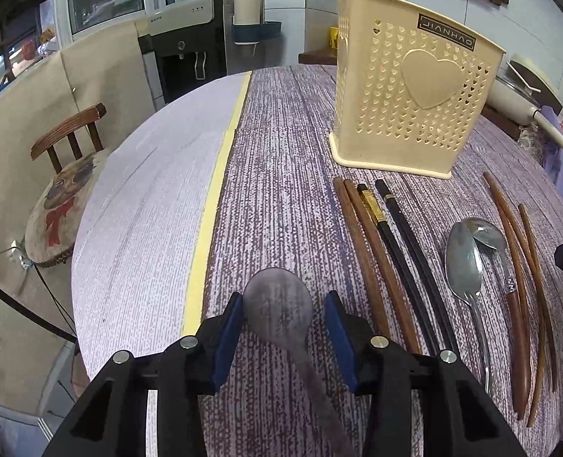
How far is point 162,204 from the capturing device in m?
0.175

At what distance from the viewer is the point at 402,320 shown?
0.114 metres

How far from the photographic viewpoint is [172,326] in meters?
0.115

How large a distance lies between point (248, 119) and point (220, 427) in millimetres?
291

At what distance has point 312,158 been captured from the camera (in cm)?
20.9

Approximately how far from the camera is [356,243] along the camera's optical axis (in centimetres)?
14.7

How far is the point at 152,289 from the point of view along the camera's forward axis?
129 mm

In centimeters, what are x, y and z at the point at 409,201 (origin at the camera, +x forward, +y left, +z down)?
(17.6, -10.6, -2.3)

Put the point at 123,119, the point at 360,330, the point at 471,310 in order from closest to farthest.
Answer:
the point at 360,330 < the point at 471,310 < the point at 123,119

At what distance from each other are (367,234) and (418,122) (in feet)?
0.355

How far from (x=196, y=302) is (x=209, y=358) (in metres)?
0.063

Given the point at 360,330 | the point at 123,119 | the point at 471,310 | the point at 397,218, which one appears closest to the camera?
the point at 360,330

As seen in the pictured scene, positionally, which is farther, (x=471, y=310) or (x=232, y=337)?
(x=471, y=310)

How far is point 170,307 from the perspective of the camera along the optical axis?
0.122 meters

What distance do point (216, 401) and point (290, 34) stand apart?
960 mm

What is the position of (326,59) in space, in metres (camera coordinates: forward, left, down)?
(0.620, -0.141, -0.550)

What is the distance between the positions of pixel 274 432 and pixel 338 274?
9.6cm

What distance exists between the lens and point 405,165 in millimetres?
197

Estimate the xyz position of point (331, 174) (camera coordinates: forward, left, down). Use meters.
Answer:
(0.196, -0.042, -0.046)

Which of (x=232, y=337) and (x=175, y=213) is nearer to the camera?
(x=232, y=337)

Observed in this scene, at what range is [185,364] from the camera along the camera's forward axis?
0.060 metres

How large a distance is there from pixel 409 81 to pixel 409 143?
6.0 cm

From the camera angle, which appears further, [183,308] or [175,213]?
[175,213]
